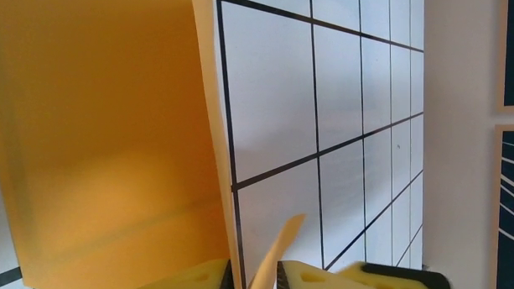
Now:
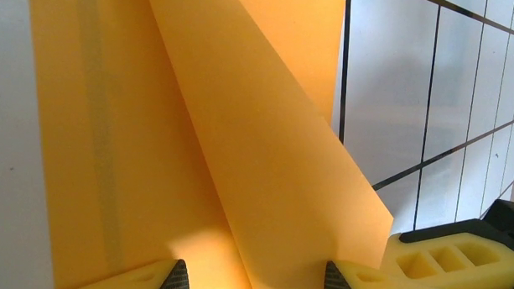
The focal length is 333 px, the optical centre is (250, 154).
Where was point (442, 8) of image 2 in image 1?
[315, 27]
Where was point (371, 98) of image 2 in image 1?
[255, 100]
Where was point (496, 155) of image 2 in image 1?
[398, 147]
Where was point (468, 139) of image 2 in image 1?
[364, 131]
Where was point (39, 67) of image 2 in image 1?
out of view
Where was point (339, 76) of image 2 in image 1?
[221, 82]
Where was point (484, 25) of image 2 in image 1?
[361, 39]
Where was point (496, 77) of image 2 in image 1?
[384, 81]
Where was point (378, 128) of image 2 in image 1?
[267, 123]
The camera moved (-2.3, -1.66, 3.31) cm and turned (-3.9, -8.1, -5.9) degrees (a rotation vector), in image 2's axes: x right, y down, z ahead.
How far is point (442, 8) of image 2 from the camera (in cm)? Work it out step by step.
Match in image 1: (315, 27)
Lens distortion: small
Corrected for the turn = (315, 27) rotated by (3.9, 8.1, 5.9) degrees = (383, 5)
Shift in x = 383 - 442 = -59 px
Pixels from centre = 383 - 250 = 133 px
Depth = (focal length * move right - pixels from centre * move ahead) / shift = (333 * (-2.3) - 133 * 3.31) / (-59) = (-765.9 - 440.23) / (-59) = -1206.13 / (-59) = 20.4 cm
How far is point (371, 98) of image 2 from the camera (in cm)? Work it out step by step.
Match in image 1: (255, 100)
Lens distortion: small
Corrected for the turn = (255, 100) rotated by (3.9, 8.1, 5.9) degrees = (310, 79)
Shift in x = 310 - 371 = -61 px
Pixels from centre = 310 - 250 = 60 px
Depth = (focal length * move right - pixels from centre * move ahead) / shift = (333 * (-2.3) - 60 * 3.31) / (-61) = (-765.9 - 198.6) / (-61) = -964.5 / (-61) = 15.8 cm
